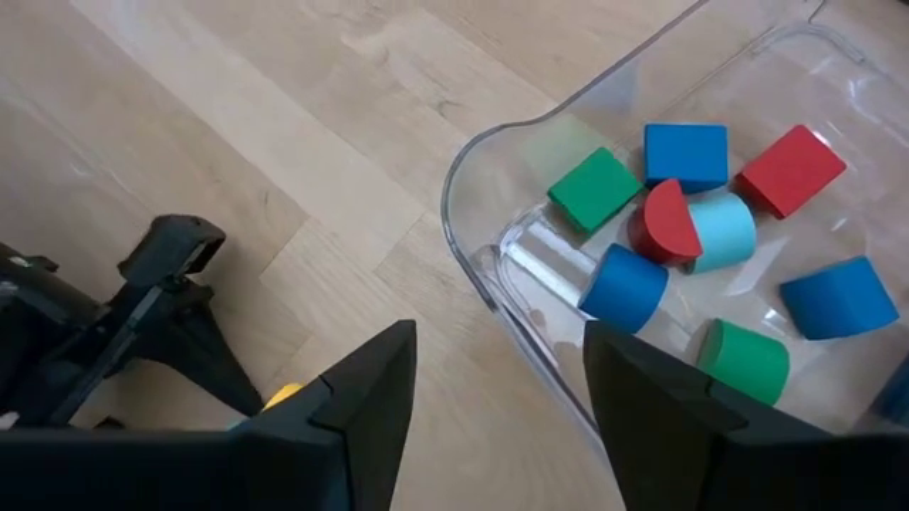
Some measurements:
If the green cube at (x=594, y=190) were pushed straight away from the red block at (x=797, y=168), which way would it move from the camera's view, left or right?

Left

Putting the green cube at (x=594, y=190) into the spot the red block at (x=797, y=168) currently occupies means moving it which way in the image, left or right?

Right

